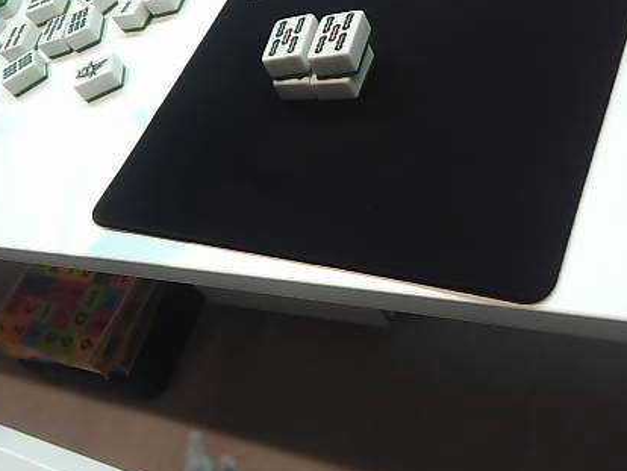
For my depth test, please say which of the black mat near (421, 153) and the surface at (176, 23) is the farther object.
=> The surface at (176, 23).
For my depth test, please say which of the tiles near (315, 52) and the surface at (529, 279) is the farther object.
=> The tiles near (315, 52).
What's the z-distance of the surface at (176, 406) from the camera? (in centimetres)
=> 142.9 centimetres.
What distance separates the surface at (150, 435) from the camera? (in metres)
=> 1.417 metres.
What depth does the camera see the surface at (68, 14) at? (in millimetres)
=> 743 millimetres.
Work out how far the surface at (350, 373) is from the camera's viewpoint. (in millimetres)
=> 1315 millimetres.
